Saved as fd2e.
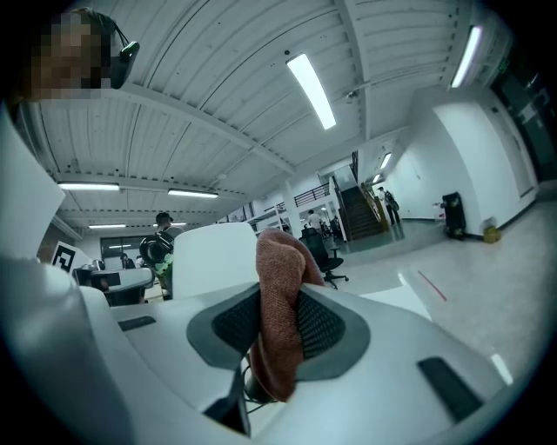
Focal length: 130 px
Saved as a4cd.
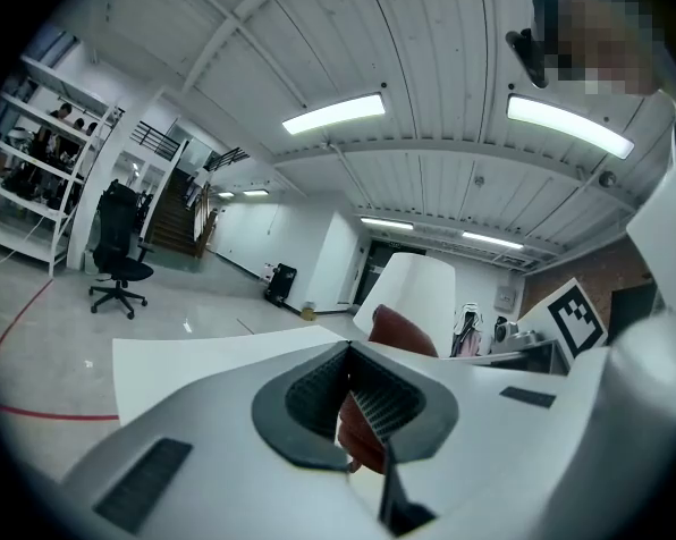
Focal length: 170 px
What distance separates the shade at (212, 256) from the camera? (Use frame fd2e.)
0.16 m
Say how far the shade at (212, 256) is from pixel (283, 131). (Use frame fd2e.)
2.57 m
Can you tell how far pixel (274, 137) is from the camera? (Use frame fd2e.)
2.23 m
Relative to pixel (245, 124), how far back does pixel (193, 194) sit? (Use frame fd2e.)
0.83 m
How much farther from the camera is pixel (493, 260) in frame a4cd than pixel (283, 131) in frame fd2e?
1.16 m
